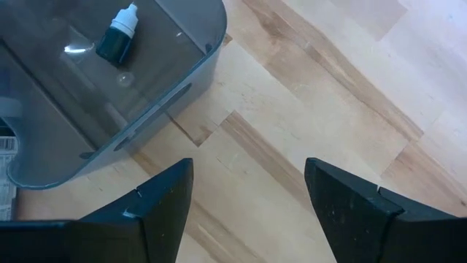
Would the gripper be moving away from the white cap at (x=125, y=20) if it shifted to the right?
Yep

Is the gripper situated to the left of the stray bottle at (x=115, y=41)?
Nope

